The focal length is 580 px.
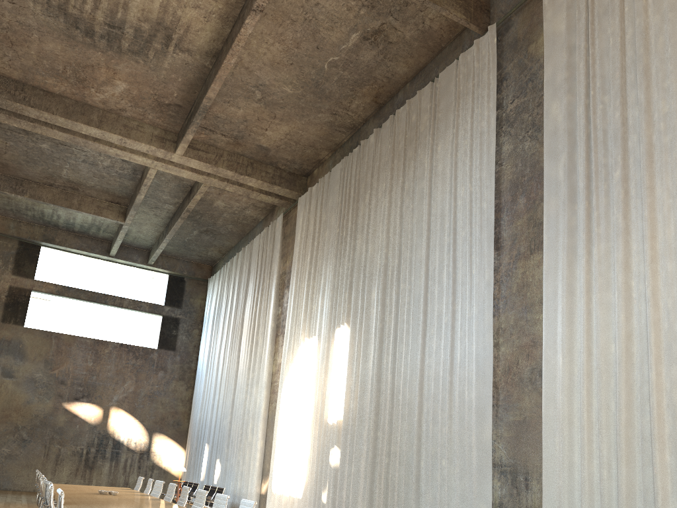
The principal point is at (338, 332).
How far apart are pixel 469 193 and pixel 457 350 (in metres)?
2.52

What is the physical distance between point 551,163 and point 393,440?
4946 millimetres

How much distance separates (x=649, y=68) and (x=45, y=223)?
2023 cm

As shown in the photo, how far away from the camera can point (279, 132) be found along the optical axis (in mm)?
14194

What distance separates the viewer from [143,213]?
63.9 ft

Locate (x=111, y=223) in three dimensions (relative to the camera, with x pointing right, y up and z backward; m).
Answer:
(-8.02, 3.86, -20.51)

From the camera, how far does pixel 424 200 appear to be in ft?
34.1

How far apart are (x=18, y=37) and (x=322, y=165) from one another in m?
7.23

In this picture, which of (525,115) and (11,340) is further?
(11,340)

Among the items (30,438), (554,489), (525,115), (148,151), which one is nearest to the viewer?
(554,489)

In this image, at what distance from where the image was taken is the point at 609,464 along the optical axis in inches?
243

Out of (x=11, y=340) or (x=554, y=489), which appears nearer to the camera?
(x=554, y=489)

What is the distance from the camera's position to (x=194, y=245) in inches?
866

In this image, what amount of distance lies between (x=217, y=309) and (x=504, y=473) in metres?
15.6

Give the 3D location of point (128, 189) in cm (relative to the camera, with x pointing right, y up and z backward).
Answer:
(-644, 439, -1784)

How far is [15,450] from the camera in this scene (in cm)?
1991

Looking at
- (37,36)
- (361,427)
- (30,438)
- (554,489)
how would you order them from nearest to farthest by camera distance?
(554,489), (361,427), (37,36), (30,438)

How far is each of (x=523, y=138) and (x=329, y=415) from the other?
6435mm

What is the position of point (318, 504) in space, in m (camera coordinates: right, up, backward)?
(-0.39, -3.48, -11.76)

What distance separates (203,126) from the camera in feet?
46.6

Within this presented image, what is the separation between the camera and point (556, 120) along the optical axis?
7.83m

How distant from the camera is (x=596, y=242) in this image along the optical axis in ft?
22.4

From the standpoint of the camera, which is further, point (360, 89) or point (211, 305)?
point (211, 305)
